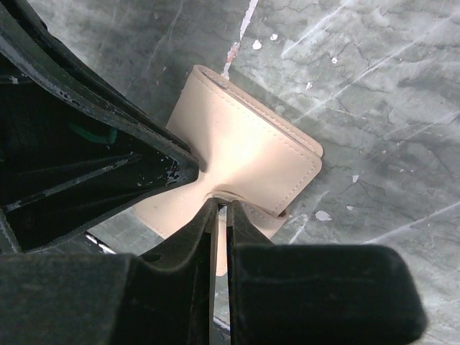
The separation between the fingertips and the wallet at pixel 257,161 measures 2.8 centimetres.
